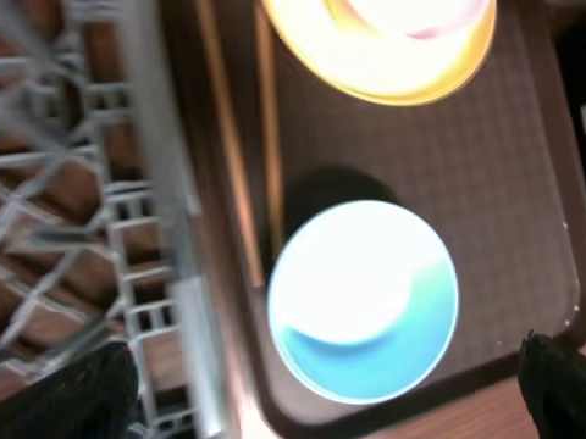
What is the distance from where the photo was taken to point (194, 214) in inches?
9.85

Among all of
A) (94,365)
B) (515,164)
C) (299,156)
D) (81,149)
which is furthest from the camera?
(515,164)

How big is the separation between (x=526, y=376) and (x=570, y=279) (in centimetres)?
30.2

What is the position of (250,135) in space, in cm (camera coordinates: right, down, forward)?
(-2.7, -5.6, 26.8)

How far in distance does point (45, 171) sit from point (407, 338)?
247mm

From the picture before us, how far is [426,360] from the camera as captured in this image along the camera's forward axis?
9.47 inches

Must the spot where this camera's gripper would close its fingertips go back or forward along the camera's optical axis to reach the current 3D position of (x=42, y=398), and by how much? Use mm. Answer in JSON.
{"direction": "back", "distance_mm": 24}

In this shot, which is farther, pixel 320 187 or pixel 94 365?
pixel 320 187

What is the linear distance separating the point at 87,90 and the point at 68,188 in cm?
5.8

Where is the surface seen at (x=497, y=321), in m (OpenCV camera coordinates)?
(0.162, 0.081, 0.302)

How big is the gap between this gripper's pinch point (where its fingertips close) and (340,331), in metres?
0.19

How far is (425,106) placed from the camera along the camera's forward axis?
298 mm

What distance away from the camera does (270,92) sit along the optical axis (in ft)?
0.89

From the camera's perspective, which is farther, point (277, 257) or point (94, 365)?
point (277, 257)

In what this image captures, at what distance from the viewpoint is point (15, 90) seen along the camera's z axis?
23.1 centimetres

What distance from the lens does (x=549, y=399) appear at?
0.240 ft

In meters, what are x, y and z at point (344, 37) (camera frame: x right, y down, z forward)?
(0.038, -0.131, 0.281)

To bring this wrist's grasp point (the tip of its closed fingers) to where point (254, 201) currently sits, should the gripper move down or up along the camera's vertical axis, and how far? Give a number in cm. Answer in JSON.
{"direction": "up", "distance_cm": 4.6}

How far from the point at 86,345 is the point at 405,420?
0.21 m

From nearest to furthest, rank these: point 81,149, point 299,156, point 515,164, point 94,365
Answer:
point 94,365, point 81,149, point 299,156, point 515,164

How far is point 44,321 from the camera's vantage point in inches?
9.45

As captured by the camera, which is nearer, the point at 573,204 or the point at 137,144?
the point at 137,144

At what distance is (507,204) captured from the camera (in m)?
0.31

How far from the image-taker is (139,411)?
239mm

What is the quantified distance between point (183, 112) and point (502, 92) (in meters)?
0.25

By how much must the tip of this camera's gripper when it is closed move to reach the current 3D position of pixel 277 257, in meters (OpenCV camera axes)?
(-0.016, -0.008, 0.171)

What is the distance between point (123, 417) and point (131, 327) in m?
0.15
